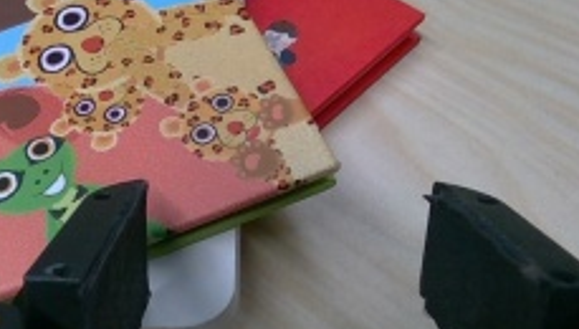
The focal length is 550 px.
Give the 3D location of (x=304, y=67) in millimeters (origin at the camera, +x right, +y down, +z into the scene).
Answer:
(4, -27, 154)

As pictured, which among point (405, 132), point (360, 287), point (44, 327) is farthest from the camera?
point (405, 132)

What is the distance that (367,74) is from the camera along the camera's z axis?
0.531 feet

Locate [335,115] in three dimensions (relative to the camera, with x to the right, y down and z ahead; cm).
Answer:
(1.2, -1.4, 15.6)

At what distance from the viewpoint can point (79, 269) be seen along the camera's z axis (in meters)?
0.07

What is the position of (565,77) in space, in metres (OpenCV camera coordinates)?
(0.078, -0.025, 0.166)

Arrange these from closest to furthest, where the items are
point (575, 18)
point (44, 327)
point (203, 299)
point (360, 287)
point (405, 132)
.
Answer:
point (44, 327) < point (203, 299) < point (360, 287) < point (405, 132) < point (575, 18)

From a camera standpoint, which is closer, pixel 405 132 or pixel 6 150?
pixel 6 150

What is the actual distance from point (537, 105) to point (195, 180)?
103 mm

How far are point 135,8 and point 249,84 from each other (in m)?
0.04

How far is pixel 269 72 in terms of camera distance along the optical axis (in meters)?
0.12

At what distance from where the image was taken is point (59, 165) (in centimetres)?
10.1

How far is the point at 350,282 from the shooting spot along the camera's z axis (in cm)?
13.2

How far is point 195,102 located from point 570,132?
0.10 metres

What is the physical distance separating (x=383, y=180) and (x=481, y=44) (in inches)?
2.29

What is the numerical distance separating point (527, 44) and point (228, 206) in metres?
0.11

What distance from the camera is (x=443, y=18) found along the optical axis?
0.18 metres

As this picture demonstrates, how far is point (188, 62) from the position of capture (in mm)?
124

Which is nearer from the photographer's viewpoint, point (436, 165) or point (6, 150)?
point (6, 150)

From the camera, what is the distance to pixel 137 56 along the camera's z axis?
0.416ft

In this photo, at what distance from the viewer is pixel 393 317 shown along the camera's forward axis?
12.8 centimetres

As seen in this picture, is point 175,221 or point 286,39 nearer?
point 175,221

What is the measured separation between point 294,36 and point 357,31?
18 millimetres
